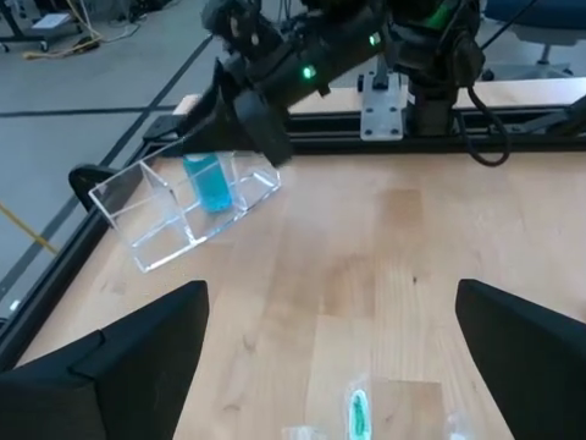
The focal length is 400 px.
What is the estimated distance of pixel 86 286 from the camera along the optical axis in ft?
1.253

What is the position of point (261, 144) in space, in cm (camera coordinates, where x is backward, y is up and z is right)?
(-29.4, 5.6, -2.3)

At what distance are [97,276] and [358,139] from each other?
0.321 m

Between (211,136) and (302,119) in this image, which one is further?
(302,119)

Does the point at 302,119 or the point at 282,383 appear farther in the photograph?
the point at 302,119

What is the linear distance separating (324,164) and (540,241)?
0.237 metres

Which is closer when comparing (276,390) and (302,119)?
(276,390)

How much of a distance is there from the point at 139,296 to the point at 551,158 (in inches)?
17.73

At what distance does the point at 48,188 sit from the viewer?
2.018 m

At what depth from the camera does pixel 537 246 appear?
34.8 cm

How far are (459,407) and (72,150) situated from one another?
97.38 inches

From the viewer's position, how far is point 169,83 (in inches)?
107.92

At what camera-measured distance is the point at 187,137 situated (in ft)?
1.135

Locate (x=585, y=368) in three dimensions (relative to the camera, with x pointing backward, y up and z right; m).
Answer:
(-0.064, -0.025, 0.048)

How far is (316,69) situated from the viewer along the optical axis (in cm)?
30.4

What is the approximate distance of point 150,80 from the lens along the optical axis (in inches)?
110.93

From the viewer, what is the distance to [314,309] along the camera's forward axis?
331mm
